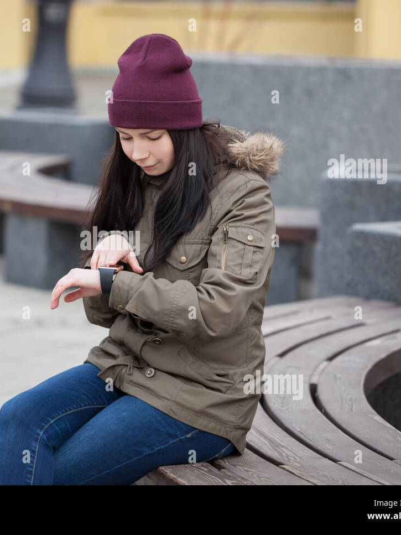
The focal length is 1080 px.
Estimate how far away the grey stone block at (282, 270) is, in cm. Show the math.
Edges: (288, 244), (281, 304)
Physical size ≈ 35.7 cm
Size in pixels = √((288 - 281)² + (304 - 244)²) = 60 px
Depth = focal length · physical size / size in pixels = 1080 · 35.7 / 60 = 642.6 cm
